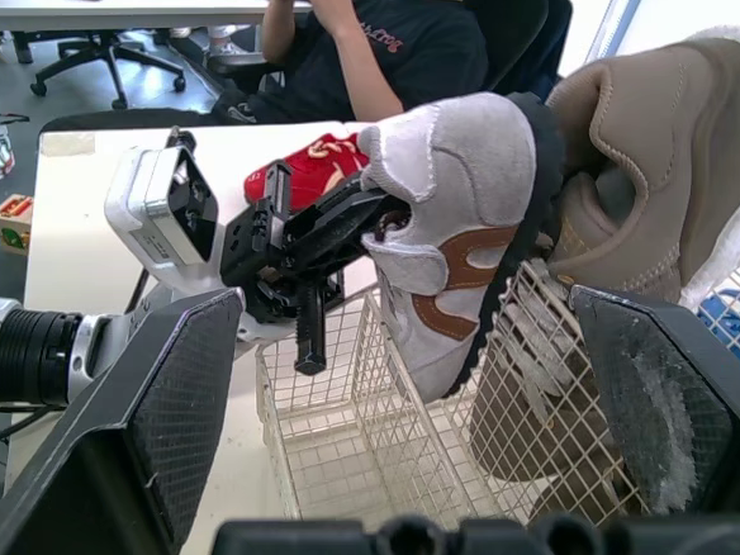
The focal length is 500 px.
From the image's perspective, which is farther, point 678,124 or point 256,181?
point 256,181

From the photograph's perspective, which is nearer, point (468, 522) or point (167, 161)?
point (468, 522)

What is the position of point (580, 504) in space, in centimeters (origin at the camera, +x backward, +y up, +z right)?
(-25.3, -11.9, 11.1)

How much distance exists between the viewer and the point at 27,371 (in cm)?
28.1

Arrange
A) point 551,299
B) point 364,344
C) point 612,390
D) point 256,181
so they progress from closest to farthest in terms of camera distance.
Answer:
point 612,390, point 551,299, point 364,344, point 256,181

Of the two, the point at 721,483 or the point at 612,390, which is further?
the point at 612,390

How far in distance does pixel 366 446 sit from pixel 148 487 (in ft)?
1.088

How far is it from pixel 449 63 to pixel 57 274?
78.2 cm

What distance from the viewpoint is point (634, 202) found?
0.197m

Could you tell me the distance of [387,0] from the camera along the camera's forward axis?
3.345ft

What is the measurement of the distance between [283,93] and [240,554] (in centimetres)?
108.1

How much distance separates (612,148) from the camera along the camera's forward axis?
0.184m

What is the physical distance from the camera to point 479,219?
18.4 centimetres

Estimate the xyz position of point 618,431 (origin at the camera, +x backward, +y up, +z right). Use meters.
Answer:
(-0.085, -0.027, 0.044)

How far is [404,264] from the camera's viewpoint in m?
0.200

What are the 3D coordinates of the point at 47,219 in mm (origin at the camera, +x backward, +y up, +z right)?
(-501, 58, -325)

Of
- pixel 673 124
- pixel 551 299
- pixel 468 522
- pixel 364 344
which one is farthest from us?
pixel 364 344

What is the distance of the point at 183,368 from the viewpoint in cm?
7.3

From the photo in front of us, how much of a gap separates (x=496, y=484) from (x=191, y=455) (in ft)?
1.097

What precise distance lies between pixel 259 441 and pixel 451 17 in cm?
90.9

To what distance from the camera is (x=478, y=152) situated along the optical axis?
0.563 ft

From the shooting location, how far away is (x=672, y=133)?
0.177m

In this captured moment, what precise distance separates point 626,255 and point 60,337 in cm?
30.3
